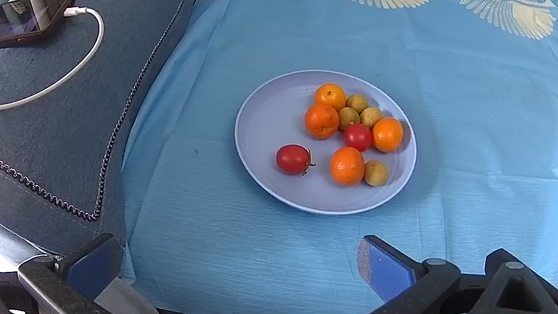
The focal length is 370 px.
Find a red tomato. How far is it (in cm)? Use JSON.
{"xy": [293, 159], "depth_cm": 35.6}
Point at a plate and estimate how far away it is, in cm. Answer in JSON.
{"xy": [269, 122], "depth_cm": 40.5}
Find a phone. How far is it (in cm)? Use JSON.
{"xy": [30, 20], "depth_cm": 29.2}
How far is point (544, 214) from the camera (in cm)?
31.2
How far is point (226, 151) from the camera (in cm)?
39.6
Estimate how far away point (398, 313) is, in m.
0.069
